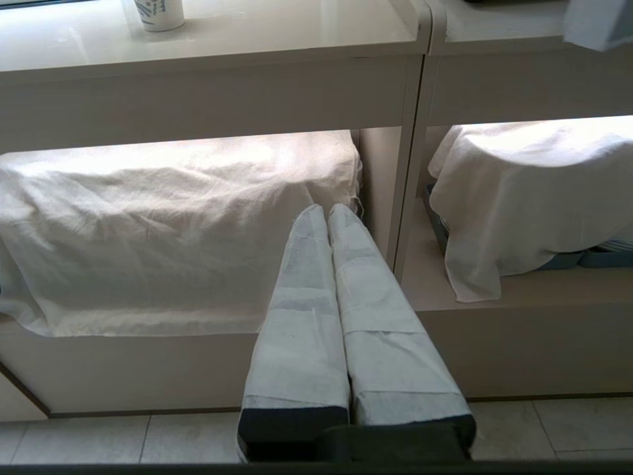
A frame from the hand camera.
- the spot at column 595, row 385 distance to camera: 41.6 inches
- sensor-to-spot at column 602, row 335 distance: 35.6 inches
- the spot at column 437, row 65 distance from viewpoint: 19.5 inches
